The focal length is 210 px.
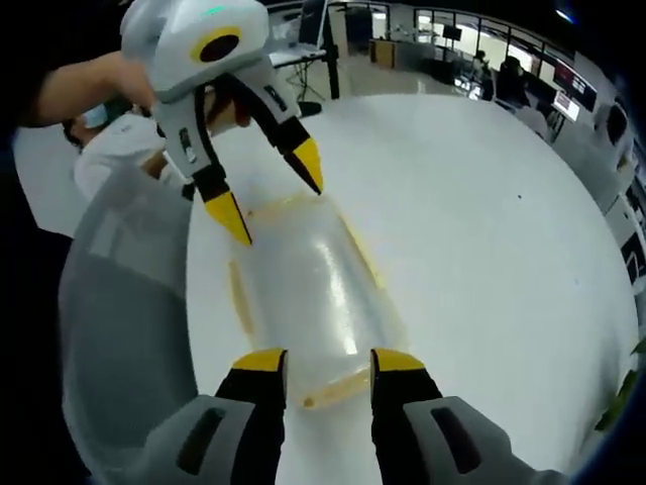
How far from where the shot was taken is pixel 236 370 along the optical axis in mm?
76

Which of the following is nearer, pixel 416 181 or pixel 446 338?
pixel 446 338

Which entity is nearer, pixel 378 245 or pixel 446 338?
pixel 446 338

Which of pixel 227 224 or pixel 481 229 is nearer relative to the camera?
pixel 227 224

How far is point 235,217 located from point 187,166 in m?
0.053

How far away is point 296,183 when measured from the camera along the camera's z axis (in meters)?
0.328

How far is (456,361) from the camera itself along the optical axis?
6.89 inches

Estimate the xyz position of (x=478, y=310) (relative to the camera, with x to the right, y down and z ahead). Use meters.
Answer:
(0.180, 0.073, 0.198)

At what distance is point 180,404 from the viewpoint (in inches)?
6.38

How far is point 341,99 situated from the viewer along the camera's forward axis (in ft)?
1.704

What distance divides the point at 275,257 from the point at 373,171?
0.683ft

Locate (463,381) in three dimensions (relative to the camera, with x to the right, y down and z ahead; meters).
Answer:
(0.147, 0.142, 0.161)

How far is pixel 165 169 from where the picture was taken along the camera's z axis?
0.577 m

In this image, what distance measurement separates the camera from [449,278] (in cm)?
22.4

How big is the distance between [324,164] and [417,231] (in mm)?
194

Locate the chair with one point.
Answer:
[121,323]

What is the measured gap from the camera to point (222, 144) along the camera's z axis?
445 mm

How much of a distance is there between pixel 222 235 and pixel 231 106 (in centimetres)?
19.3
